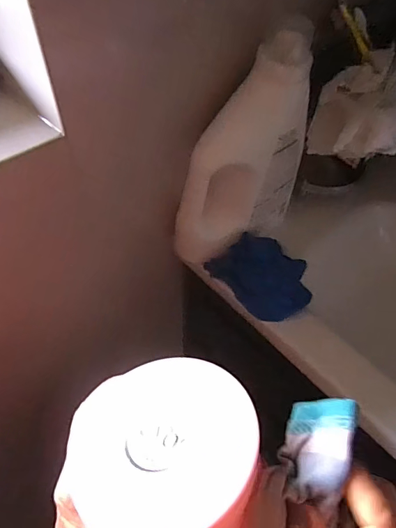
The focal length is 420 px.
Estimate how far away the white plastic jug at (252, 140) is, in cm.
52.4
